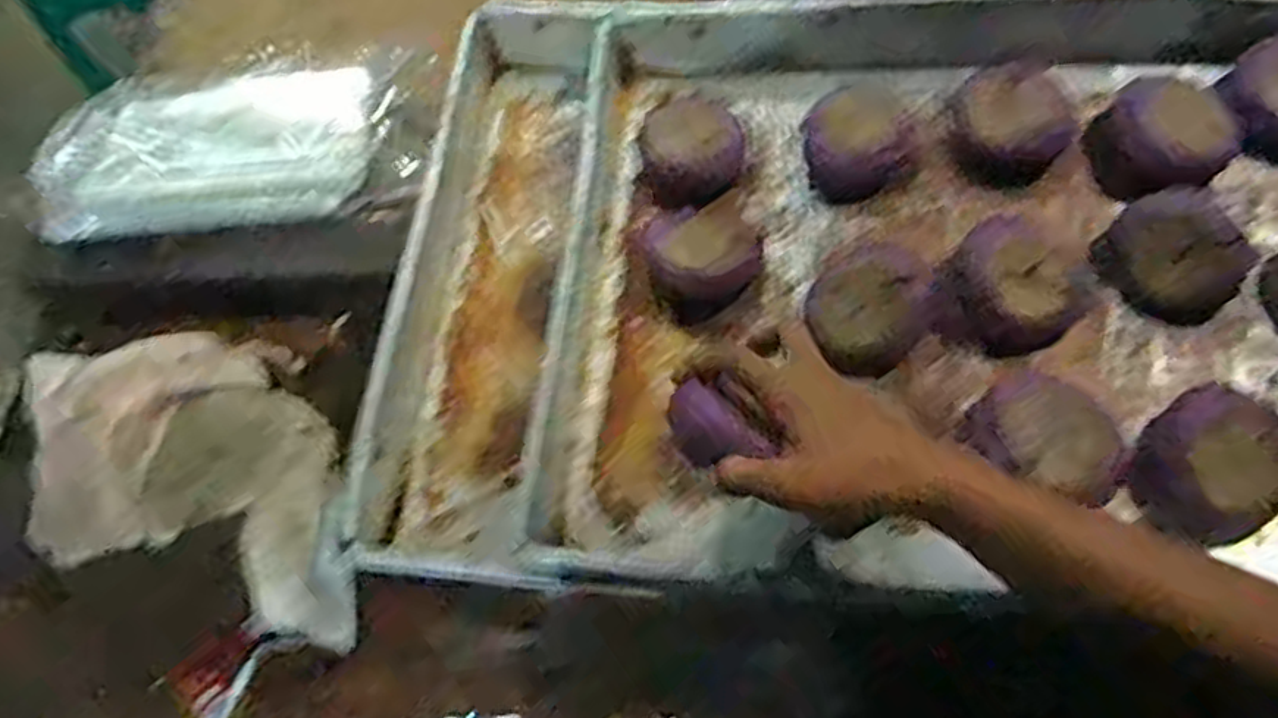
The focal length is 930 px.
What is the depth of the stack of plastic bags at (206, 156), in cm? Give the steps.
Endpoints: (28, 171), (431, 124)
Actual size ≈ 30.3 cm
Size in the image = √((431 − 28)² + (171 − 124)²) = 406 px
Depth = focal length × actual size ÷ size in the image = 930 × 30.3 ÷ 406 = 69.4 cm
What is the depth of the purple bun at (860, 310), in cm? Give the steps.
Endpoints: (870, 242), (869, 377)
Actual size ≈ 9.1 cm
Size in the image = √((870 − 869)² + (377 − 242)²) = 135 px
Depth = focal length × actual size ÷ size in the image = 930 × 9.1 ÷ 135 = 62.7 cm
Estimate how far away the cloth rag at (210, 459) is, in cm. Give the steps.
Endpoints: (30, 479), (339, 481)
Actual size ≈ 19.3 cm
Size in the image = √((339 − 30)² + (481 − 479)²) = 309 px
Depth = focal length × actual size ÷ size in the image = 930 × 19.3 ÷ 309 = 58.1 cm
